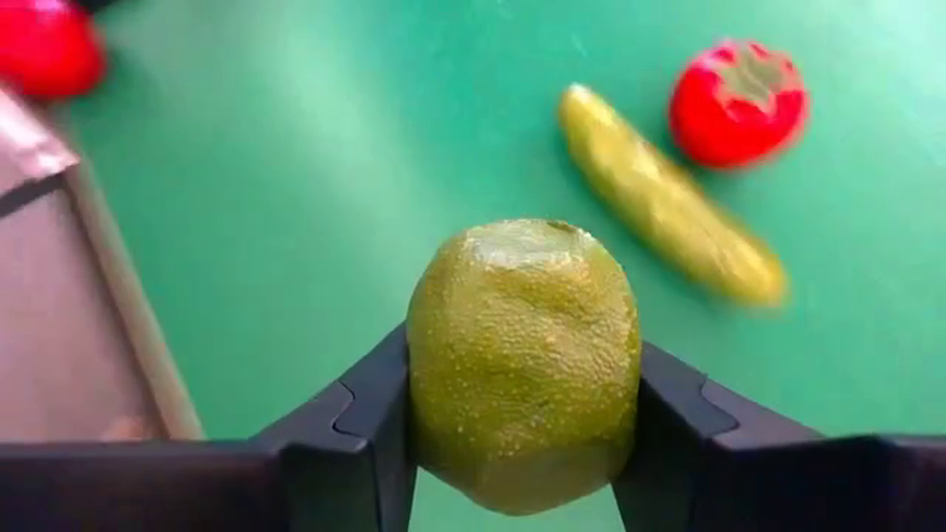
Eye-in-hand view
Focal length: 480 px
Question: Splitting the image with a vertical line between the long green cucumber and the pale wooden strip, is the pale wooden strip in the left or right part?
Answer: left

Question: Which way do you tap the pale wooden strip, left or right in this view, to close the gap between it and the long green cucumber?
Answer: right

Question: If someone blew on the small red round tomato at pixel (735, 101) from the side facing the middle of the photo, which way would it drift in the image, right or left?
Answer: right

